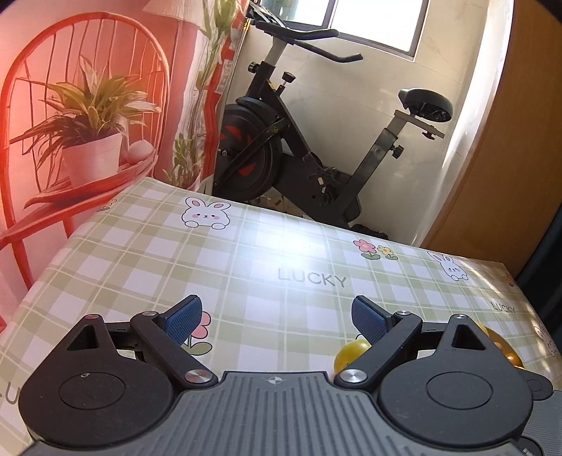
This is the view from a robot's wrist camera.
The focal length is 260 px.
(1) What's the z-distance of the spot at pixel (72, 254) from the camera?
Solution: approximately 24.6 centimetres
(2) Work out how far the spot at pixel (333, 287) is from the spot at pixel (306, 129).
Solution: approximately 113.7 centimetres
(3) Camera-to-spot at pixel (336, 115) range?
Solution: approximately 117.6 centimetres
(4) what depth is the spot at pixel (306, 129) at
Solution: approximately 126.9 centimetres
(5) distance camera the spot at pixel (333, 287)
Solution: approximately 31.6 centimetres
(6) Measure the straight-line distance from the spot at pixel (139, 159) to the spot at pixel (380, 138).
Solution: approximately 79.1 centimetres
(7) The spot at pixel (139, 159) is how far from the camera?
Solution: approximately 50.9 centimetres
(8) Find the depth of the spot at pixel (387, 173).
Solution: approximately 125.0 centimetres
